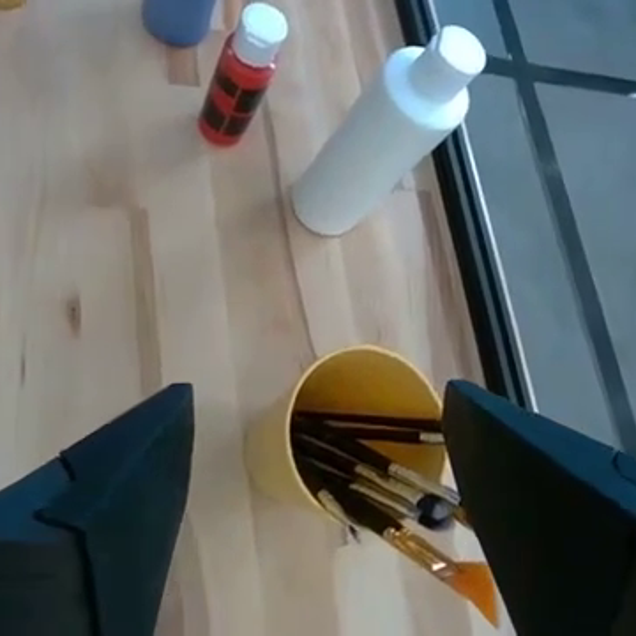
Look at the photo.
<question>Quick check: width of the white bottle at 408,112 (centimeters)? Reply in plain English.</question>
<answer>The white bottle at 408,112: about 4.7 cm.</answer>
